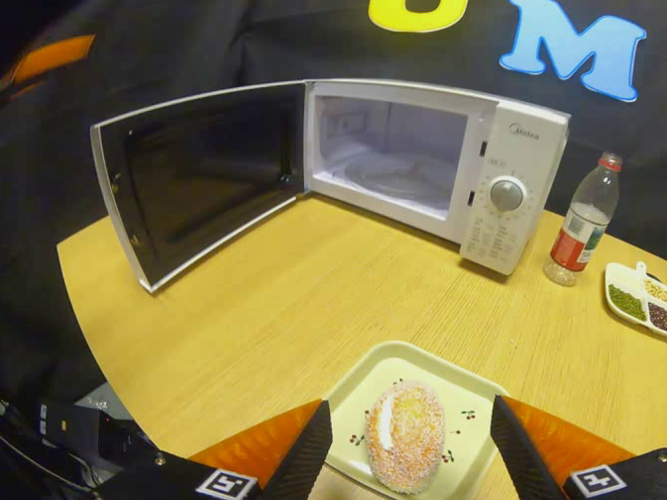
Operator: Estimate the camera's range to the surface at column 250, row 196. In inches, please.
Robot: Estimated at 18.7 inches.
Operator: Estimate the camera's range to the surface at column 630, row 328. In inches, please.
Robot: Estimated at 11.0 inches.
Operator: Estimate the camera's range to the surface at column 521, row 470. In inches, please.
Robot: Estimated at 2.9 inches.
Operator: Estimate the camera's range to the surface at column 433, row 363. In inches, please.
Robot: Estimated at 10.5 inches.
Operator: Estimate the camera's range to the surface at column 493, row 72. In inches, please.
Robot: Estimated at 23.7 inches.
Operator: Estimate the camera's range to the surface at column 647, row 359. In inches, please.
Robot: Estimated at 9.0 inches.
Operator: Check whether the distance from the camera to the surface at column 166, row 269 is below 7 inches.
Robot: Nope
